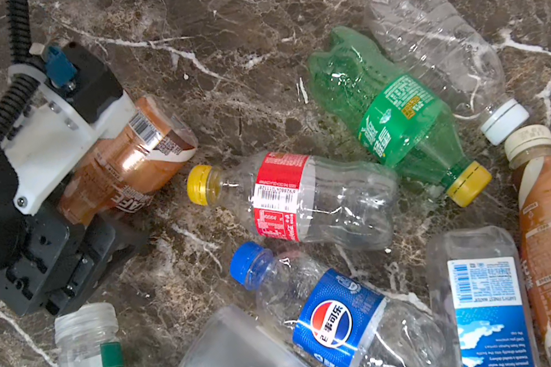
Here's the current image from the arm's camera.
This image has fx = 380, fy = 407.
If a spotlight crossed the photo starting at the left edge, would it light the green bottle at pixel (398, 117) after or before lighting the centre?
after
Which thirds line would the green bottle at pixel (398, 117) have to cross the centre of the frame to reach: left or right?
left
If you scatter-plot the objects' pixel coordinates on matplotlib's default y-up axes without inverting them, which of the Pepsi bottle at pixel (367, 335) or the green bottle at pixel (398, 117) is plotted lower?
the green bottle
